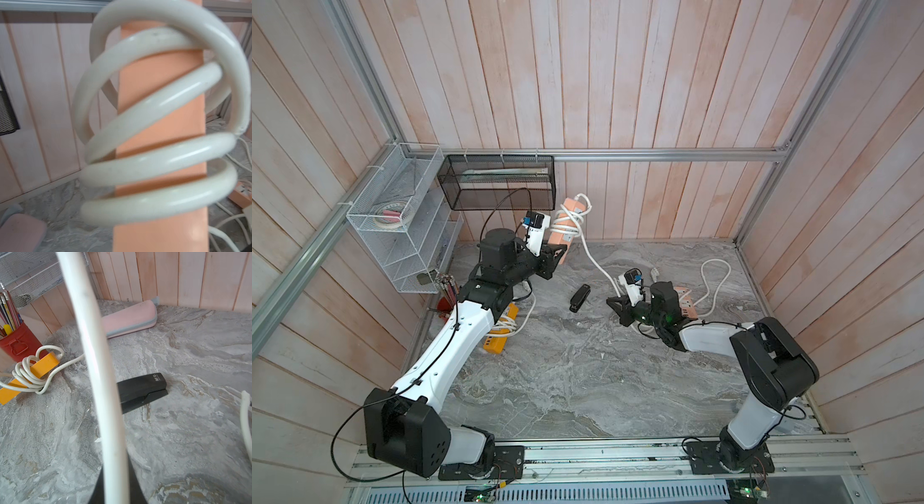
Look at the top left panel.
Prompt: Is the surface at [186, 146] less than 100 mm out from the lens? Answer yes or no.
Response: Yes

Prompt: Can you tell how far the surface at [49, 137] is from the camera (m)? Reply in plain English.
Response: From the lens, the surface at [49, 137] is about 0.47 m away.

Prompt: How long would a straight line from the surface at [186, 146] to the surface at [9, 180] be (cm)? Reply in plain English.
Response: The vector from the surface at [186, 146] to the surface at [9, 180] has a length of 49 cm.

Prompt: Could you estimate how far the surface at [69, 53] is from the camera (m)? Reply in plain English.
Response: Seen from the camera, the surface at [69, 53] lies at a depth of 0.41 m.

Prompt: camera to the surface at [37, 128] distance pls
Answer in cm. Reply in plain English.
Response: Along the camera's viewing axis, the surface at [37, 128] is 44 cm out.

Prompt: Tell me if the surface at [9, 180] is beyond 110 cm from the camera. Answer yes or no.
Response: No

